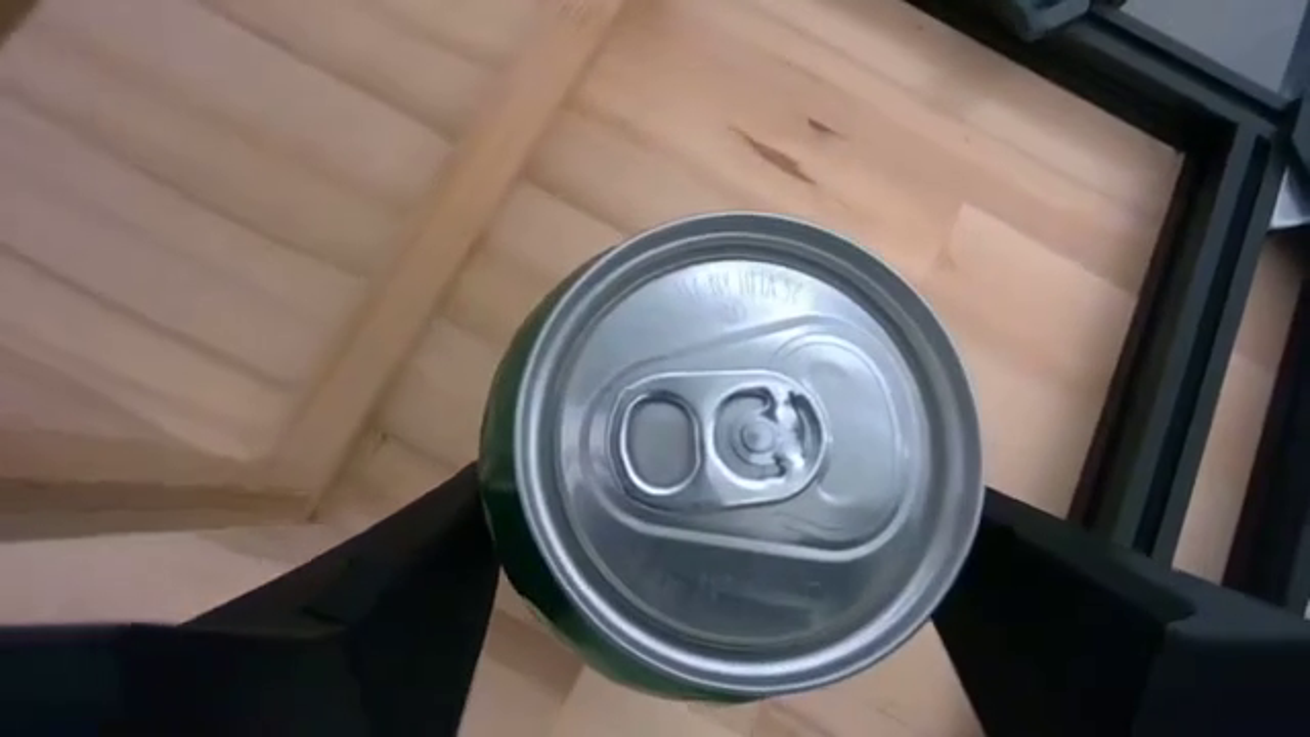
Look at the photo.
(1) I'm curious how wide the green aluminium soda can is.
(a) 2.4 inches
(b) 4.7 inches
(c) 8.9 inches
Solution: (a)
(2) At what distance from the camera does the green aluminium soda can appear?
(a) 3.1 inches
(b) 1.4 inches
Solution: (a)
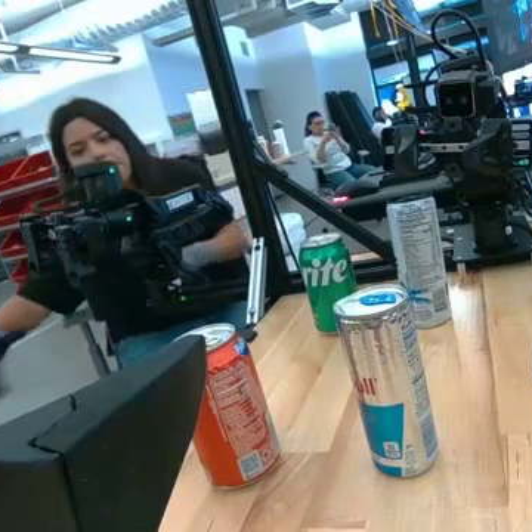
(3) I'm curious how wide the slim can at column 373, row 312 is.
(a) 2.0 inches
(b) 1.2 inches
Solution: (a)
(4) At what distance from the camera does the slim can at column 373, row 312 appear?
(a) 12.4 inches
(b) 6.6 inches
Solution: (a)
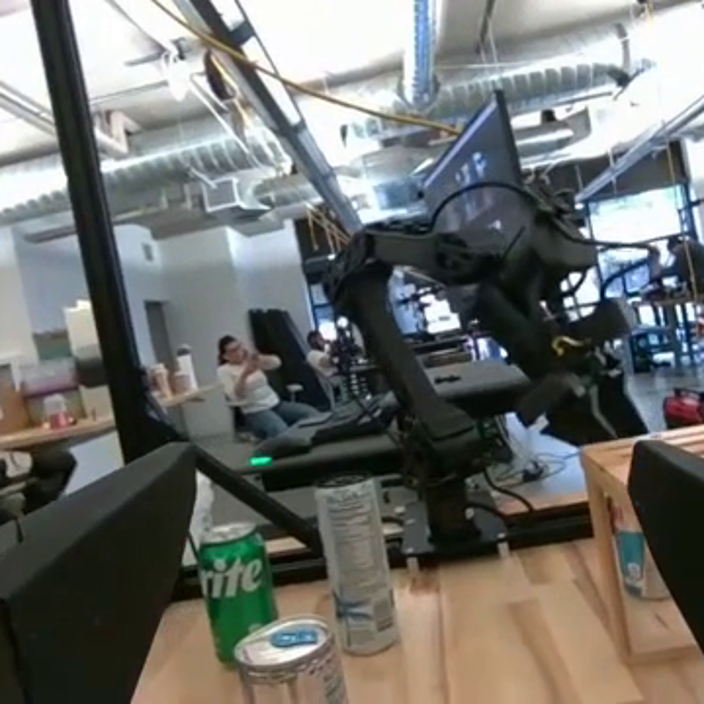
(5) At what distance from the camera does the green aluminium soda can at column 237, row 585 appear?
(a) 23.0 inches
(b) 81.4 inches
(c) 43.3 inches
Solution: (a)
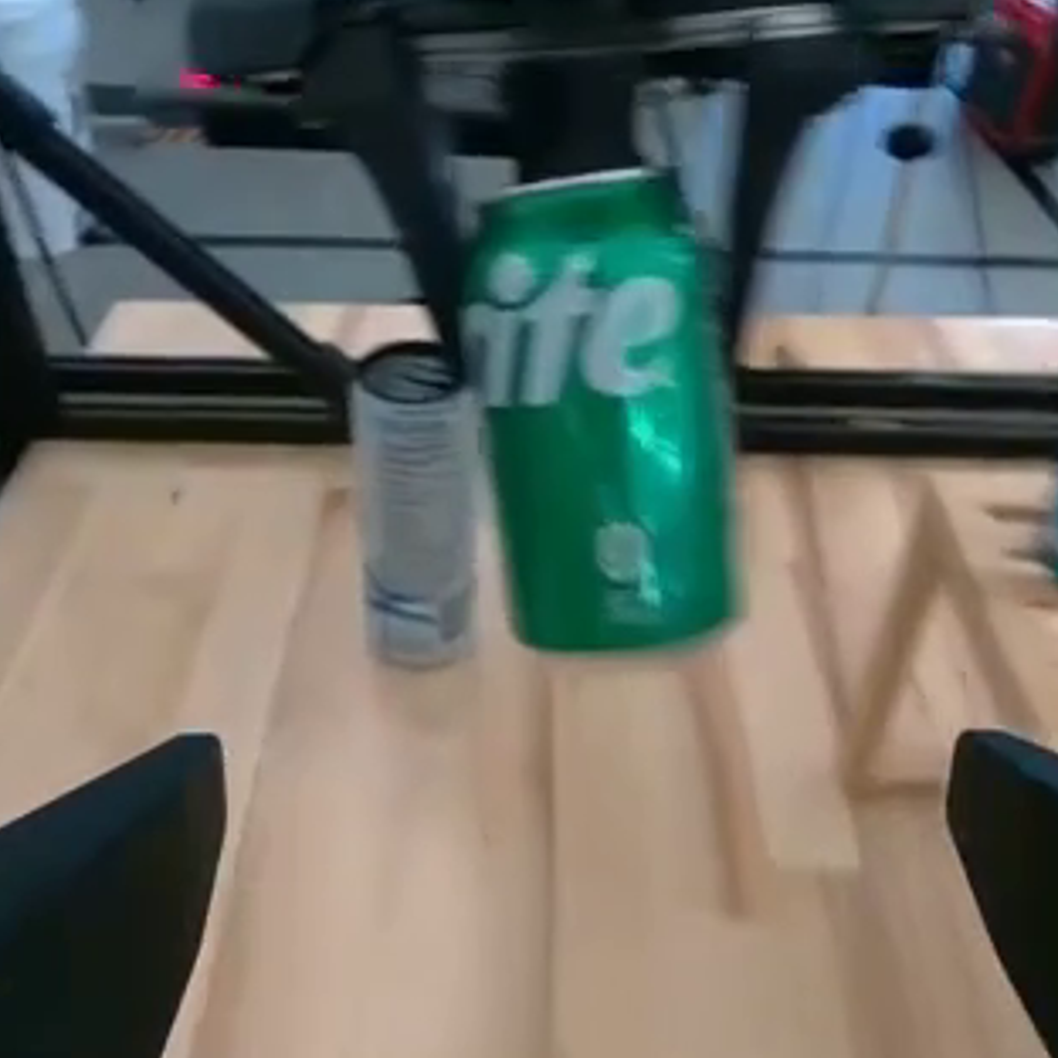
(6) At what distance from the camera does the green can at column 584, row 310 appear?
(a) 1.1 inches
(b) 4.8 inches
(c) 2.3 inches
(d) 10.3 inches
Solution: (d)
